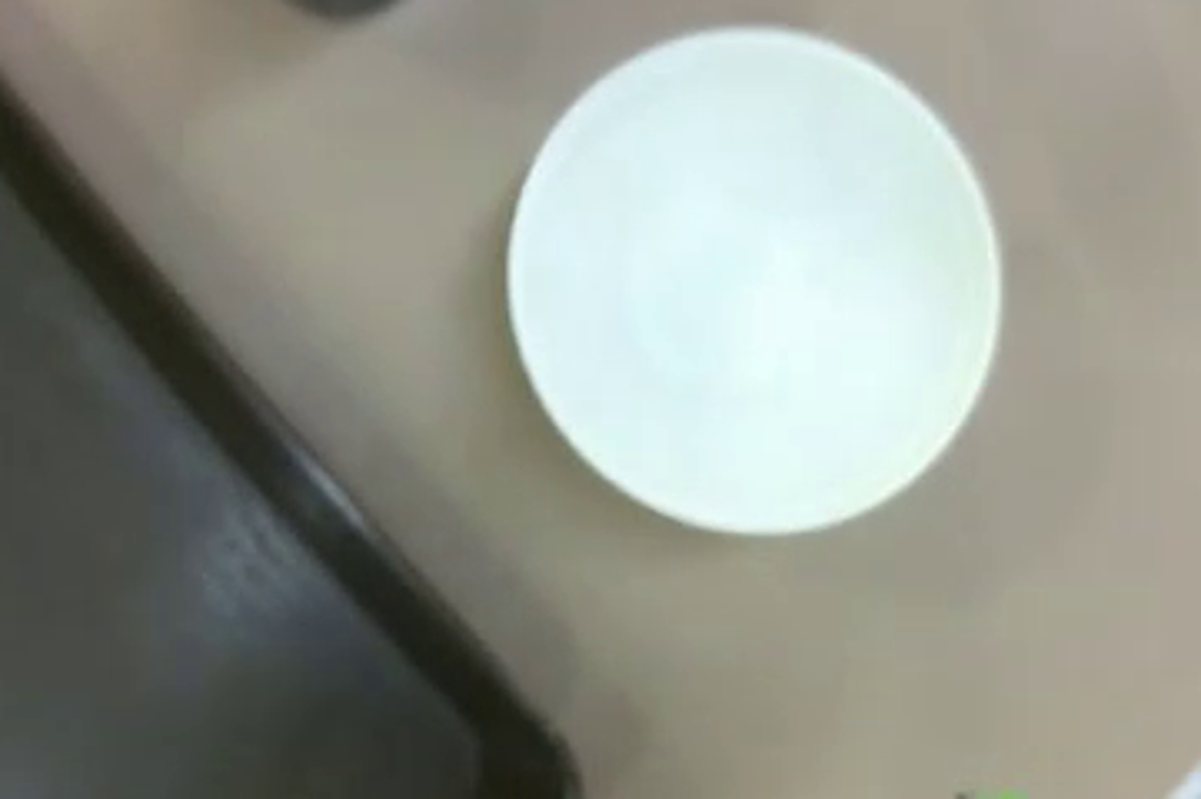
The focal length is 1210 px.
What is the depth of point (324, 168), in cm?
29.8
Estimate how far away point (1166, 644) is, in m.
0.324
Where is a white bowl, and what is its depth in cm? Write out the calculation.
Location: (756, 287)
Endpoints: (755, 31), (755, 531)
Apparent size = 531 - 31 = 500 px
Actual size ≈ 11.1 cm
Distance = focal length × actual size / apparent size = 1210 × 11.1 / 500 = 26.9 cm
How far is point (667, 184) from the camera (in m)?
0.258
